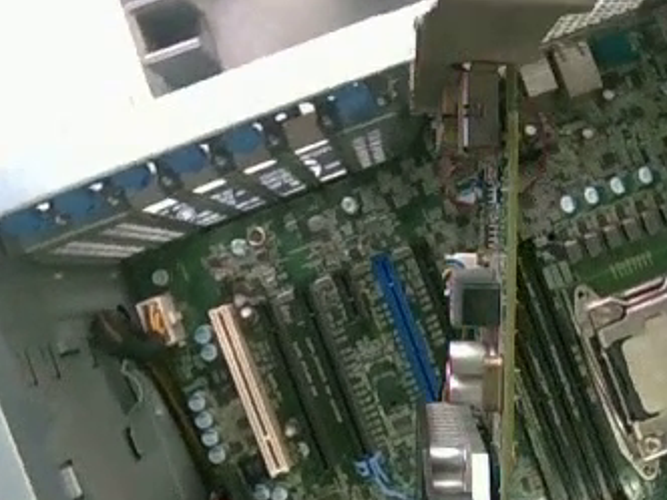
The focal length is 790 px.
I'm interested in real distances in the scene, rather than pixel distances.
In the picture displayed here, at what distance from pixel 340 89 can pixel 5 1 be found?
271 millimetres

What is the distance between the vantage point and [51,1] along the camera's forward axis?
17.22 inches

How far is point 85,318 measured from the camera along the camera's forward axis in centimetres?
34.5

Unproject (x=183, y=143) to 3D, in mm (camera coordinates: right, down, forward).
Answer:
(-45, -33, 251)

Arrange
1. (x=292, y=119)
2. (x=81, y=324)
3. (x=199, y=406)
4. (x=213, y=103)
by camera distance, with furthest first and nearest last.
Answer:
(x=199, y=406) → (x=81, y=324) → (x=292, y=119) → (x=213, y=103)

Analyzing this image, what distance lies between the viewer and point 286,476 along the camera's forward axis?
1.282ft

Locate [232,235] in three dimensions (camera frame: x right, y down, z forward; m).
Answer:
(-0.049, -0.007, 0.402)

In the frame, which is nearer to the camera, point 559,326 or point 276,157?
point 276,157

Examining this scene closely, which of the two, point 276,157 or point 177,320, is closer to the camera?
point 276,157

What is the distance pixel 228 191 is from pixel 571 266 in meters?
0.172

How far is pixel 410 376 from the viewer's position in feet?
1.277

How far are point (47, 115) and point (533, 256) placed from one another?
26.3 cm

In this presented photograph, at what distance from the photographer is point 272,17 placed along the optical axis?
0.419m

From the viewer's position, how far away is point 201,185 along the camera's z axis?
0.978 ft

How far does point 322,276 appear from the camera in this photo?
39.6 centimetres

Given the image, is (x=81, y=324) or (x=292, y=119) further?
(x=81, y=324)

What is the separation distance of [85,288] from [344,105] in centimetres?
15.1

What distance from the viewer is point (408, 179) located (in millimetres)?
394

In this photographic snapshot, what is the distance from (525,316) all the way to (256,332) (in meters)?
0.133

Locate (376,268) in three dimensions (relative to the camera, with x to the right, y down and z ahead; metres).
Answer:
(0.022, 0.009, 0.384)

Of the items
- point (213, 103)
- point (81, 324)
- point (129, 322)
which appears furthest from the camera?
point (129, 322)

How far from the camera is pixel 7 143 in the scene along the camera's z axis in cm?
43.8

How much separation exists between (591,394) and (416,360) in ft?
0.292
